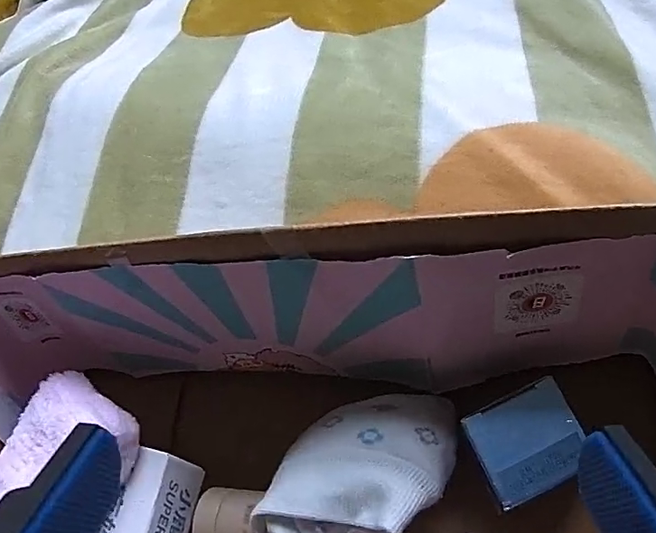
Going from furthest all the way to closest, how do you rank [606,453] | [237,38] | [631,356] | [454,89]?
[237,38]
[454,89]
[631,356]
[606,453]

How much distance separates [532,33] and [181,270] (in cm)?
28.6

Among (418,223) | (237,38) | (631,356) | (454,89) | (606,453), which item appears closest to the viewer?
(606,453)

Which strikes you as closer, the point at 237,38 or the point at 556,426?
the point at 556,426

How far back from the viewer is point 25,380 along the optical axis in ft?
0.826

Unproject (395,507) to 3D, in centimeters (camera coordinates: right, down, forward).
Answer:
(2.2, 8.0, 17.2)

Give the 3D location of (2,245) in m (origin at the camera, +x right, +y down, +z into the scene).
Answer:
(-0.225, -0.016, 0.338)

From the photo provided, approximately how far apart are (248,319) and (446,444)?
0.087 m

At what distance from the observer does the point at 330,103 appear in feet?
1.066

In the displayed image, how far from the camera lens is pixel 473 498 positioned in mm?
201

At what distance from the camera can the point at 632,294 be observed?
0.171 meters

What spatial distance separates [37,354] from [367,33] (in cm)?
29.6

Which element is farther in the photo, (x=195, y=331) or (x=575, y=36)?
(x=575, y=36)

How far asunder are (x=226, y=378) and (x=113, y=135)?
0.198m

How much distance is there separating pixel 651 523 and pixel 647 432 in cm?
13.7

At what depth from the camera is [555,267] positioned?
6.35 inches

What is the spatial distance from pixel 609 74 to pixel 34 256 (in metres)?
0.330

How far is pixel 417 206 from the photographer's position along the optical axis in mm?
276

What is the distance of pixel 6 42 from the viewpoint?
440mm

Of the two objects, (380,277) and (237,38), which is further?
(237,38)

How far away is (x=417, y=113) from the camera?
1.001ft

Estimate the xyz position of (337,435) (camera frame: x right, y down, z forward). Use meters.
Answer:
(0.003, 0.061, 0.193)

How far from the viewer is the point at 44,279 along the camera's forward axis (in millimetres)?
207
